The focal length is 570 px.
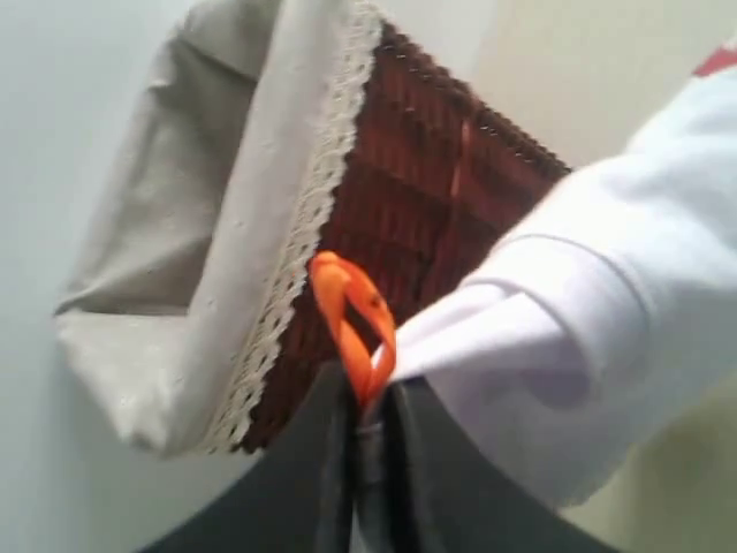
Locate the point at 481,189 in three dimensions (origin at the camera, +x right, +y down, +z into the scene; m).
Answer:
(0.089, -0.047, 0.437)

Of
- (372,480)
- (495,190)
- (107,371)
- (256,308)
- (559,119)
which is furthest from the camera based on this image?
(559,119)

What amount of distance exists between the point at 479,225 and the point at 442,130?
0.079 metres

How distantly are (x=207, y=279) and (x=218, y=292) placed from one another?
11 millimetres

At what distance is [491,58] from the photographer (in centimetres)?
71.1

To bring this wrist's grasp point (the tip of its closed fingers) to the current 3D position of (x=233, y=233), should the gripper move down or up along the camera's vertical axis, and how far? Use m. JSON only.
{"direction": "up", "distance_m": 0.041}

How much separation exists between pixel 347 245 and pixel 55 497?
398 millimetres

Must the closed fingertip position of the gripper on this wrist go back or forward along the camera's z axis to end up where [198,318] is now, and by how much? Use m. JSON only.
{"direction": "forward", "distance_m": 0.194}

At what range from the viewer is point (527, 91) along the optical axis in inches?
25.65

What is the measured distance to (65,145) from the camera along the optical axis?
0.483 meters

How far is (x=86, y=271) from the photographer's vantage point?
1.647ft

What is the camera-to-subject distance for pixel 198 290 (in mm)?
322

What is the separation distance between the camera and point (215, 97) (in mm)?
513

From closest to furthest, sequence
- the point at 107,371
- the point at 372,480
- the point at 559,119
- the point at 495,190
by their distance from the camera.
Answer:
the point at 372,480 → the point at 107,371 → the point at 495,190 → the point at 559,119

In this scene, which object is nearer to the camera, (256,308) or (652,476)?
(256,308)

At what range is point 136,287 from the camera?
0.520 m

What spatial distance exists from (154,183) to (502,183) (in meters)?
0.308

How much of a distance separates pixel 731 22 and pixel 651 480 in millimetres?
395

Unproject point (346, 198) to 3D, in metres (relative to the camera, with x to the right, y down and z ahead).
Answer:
(-0.013, -0.033, 0.357)

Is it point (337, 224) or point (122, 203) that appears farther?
point (122, 203)

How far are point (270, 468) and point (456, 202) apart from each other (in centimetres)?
35.7

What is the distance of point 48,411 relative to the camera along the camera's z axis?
51.2 centimetres

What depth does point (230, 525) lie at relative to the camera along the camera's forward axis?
0.207ft

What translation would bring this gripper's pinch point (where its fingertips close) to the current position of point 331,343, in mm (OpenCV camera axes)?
(-25, 29, 248)

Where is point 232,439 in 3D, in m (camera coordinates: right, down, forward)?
(-0.080, 0.113, 0.340)

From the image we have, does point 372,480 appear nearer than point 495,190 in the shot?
Yes

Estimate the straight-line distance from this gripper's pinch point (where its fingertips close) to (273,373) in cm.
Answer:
23.6
